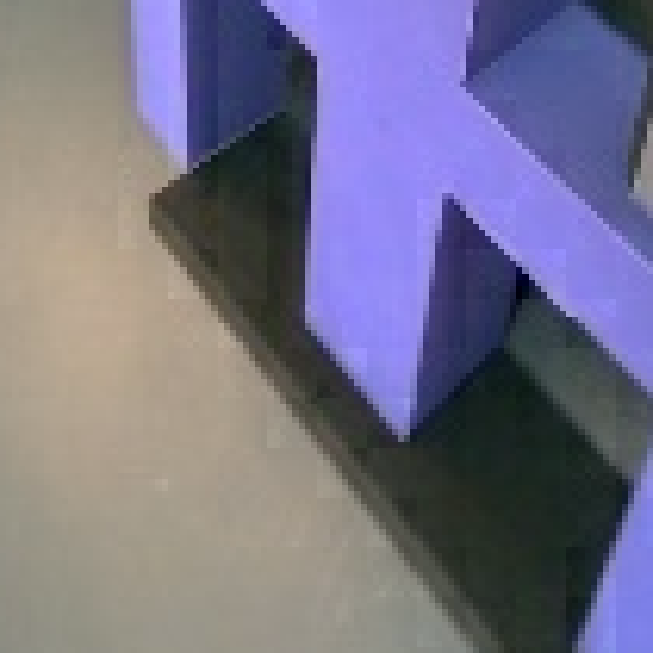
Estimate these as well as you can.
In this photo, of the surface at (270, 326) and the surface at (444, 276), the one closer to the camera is the surface at (444, 276).
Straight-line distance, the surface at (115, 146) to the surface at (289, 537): 10 cm.
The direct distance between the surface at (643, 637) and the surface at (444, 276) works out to 5 cm.
